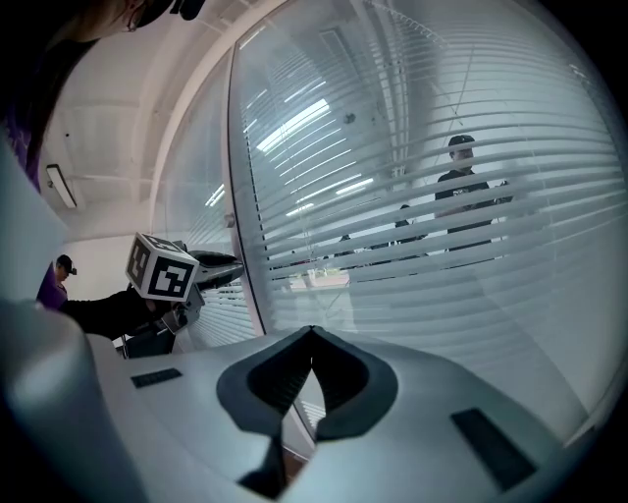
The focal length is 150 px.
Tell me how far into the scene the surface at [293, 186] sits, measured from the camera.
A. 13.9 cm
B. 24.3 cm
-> B
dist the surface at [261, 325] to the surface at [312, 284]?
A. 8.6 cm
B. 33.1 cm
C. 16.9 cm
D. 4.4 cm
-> C
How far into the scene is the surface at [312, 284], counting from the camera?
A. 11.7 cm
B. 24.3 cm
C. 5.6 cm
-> B
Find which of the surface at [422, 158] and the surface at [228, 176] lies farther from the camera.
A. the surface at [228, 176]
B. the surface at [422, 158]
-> A
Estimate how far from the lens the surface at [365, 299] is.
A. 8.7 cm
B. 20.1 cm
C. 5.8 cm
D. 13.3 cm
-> B
